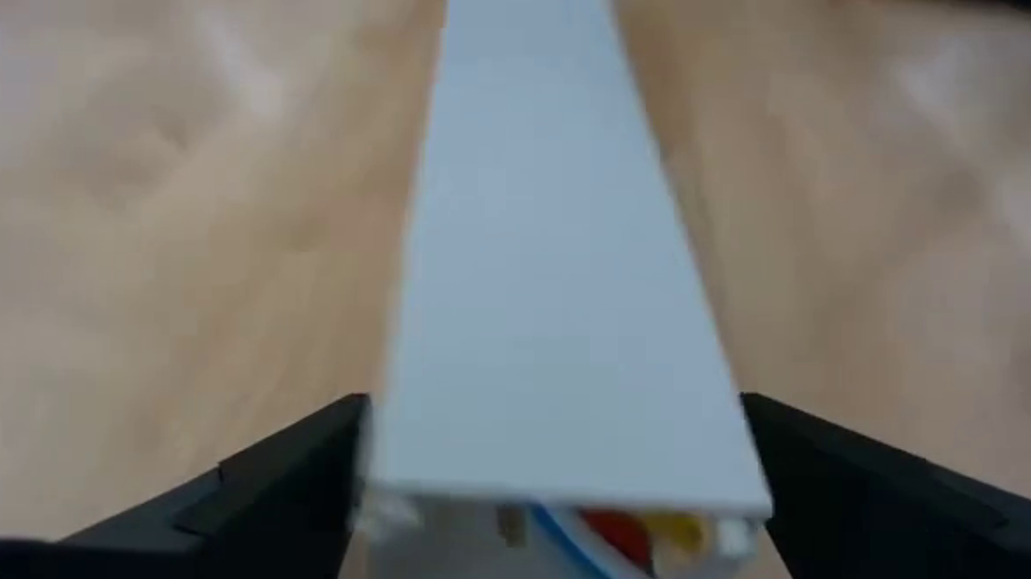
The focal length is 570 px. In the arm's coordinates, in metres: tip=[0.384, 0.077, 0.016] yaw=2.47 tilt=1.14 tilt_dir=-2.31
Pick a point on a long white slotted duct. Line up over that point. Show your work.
Long white slotted duct: pixel (550, 296)
Spot straight below the gripper: (562, 419)
Error right in the image ≈ -0.008 m
Error up in the image ≈ 0.005 m
Image right, in the arm's axes = (cos(yaw), sin(yaw)) = (cos(2.47), sin(2.47)) = (-0.783, 0.622)
Image up, in the arm's axes = (-sin(yaw), cos(yaw)) = (-0.622, -0.783)
Move = error right · image right + error up · image up = -0.008 · (-0.783, 0.622) + 0.005 · (-0.622, -0.783) = (0.003, -0.009) m
Goal = tip + move = (0.384, 0.077) + (0.003, -0.009) = (0.387, 0.068) m
Length of the move = √(0.003² + (-0.009)²) = 0.009 m
Lined up already (within 0.02 m)? 0.009 < 0.02, so yes
